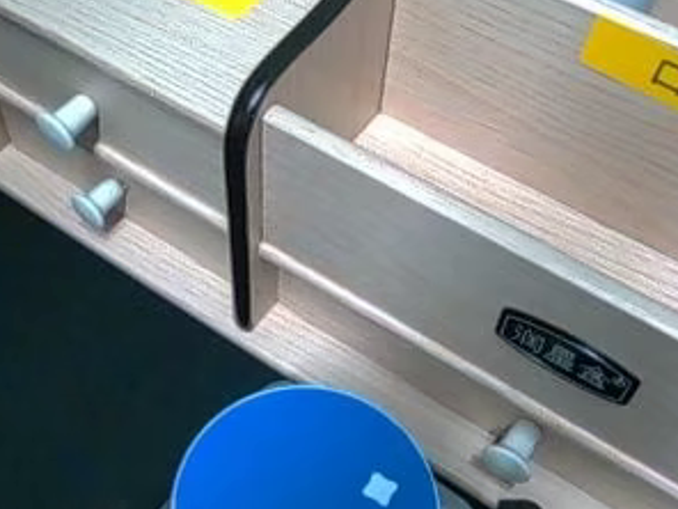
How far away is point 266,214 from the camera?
0.718 ft

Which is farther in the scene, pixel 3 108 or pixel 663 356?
pixel 3 108

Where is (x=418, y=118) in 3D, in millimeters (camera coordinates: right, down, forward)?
(21, -37, 249)

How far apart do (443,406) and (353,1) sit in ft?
0.36

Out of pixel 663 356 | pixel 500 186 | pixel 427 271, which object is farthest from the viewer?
pixel 500 186

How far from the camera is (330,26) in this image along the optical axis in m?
0.20

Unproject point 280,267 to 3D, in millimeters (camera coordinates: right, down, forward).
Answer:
(-15, 3, 229)

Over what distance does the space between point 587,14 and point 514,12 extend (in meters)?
0.02

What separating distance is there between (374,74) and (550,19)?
5.2 cm

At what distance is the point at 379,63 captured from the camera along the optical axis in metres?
0.24

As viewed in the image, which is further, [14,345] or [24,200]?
[24,200]

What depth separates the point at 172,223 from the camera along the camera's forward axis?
0.848 feet

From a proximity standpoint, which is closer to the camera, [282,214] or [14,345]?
[282,214]

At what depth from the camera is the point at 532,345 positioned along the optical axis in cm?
19.1

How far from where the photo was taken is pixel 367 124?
0.831ft

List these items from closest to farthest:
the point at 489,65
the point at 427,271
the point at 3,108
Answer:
1. the point at 427,271
2. the point at 489,65
3. the point at 3,108

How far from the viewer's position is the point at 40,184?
0.28 metres

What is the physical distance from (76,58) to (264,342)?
0.09 meters

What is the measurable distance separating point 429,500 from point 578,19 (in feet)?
0.35

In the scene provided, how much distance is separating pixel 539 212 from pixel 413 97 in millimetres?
45

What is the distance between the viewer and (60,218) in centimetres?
27.8

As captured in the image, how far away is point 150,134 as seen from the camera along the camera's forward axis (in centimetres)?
22.3

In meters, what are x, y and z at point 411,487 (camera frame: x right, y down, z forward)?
(0.014, 0.046, 0.182)
